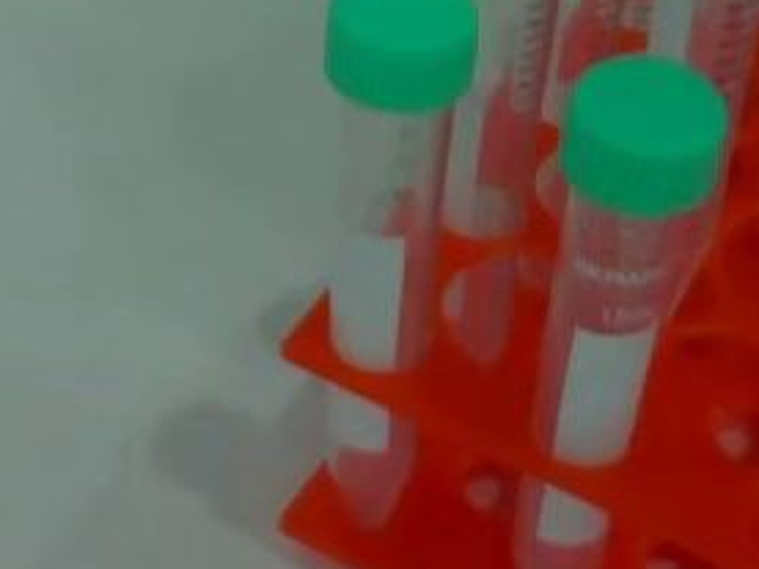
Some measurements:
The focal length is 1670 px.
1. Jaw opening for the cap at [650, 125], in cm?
1.9 centimeters
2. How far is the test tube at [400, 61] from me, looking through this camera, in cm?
21.9 centimeters
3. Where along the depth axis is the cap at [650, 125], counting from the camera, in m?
0.209 meters
